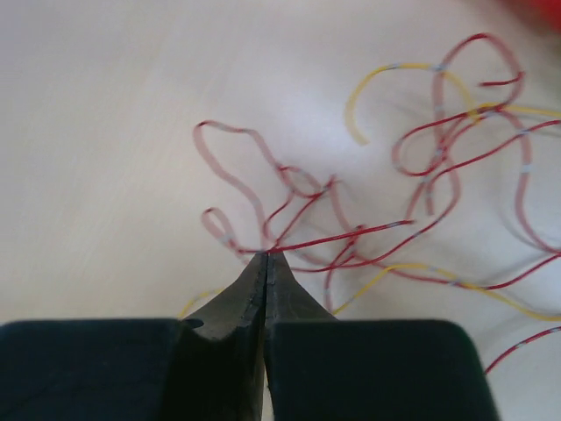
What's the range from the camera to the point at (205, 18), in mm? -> Maybe 233 millimetres.
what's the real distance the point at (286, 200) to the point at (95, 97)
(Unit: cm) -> approx 18.8 centimetres
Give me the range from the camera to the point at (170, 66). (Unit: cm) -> Looks like 24.5 centimetres.
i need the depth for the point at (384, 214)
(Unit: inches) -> It's roughly 7.1 inches from the lens.
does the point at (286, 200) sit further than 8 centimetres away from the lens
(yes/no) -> yes
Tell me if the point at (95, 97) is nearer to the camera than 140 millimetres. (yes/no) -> no
